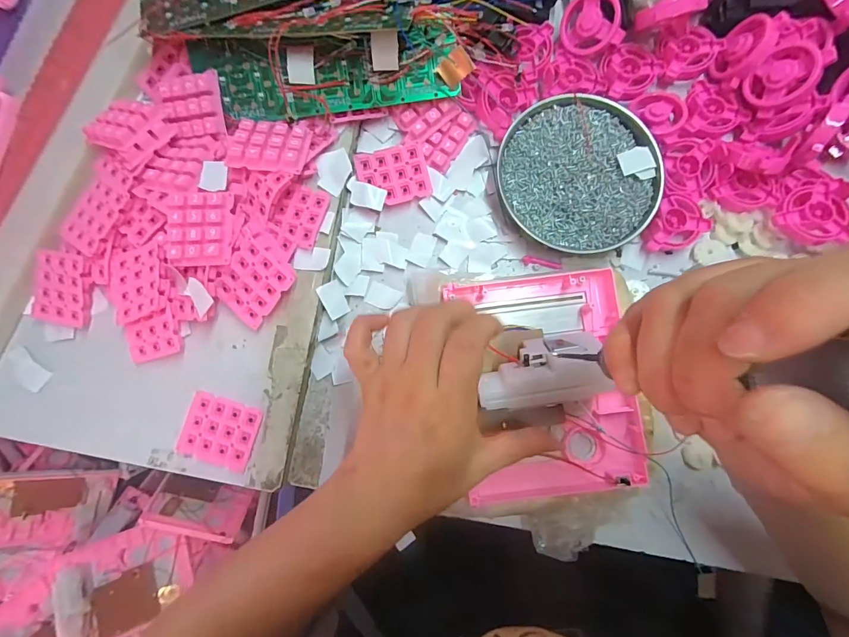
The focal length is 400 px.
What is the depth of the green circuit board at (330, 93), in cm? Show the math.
Edge pixels: (189, 59), (454, 45)
Real size ≈ 21.8 cm
Apparent size = √((454 − 189)² + (59 − 45)²) = 265 px
Depth = focal length × real size ÷ apparent size = 400 × 21.8 ÷ 265 = 32.9 cm
